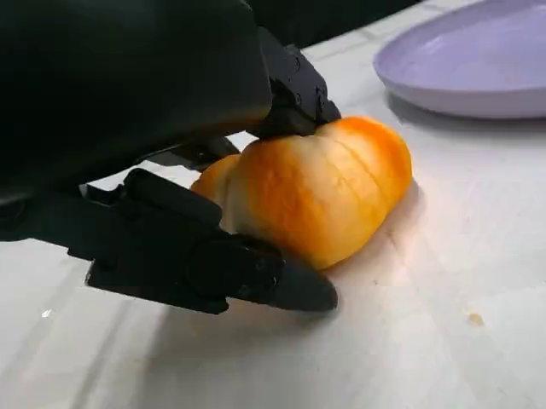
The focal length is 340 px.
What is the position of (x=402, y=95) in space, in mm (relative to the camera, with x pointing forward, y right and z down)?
(217, 81, -72)

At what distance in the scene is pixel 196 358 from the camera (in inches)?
5.14

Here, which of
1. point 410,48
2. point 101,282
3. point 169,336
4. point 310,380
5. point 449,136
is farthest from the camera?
point 410,48

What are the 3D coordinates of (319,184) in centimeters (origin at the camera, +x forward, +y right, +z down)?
(12.4, 1.5, -0.8)

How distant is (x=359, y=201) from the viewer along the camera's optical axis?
0.418 feet

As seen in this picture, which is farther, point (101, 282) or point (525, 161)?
point (525, 161)

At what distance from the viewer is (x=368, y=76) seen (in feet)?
1.025

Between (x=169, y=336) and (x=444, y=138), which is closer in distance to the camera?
(x=169, y=336)

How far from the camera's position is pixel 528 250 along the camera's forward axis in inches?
4.60

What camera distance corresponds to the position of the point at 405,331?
109 mm

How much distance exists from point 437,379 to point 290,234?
0.209 feet

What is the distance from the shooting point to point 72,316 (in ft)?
0.592

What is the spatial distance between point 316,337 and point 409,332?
31mm

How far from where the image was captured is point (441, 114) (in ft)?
0.692

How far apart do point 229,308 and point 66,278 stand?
0.445ft

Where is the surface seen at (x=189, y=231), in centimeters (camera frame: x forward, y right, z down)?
(8.8, -2.3, 0.7)

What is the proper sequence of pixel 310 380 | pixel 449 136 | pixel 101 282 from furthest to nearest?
pixel 449 136
pixel 310 380
pixel 101 282

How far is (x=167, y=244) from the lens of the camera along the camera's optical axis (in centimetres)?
8.5

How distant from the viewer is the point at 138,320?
15.9 cm

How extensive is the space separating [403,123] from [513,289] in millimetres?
136

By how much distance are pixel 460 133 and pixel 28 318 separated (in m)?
0.270

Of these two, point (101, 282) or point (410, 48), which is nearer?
point (101, 282)

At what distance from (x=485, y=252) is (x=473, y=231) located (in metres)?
0.012
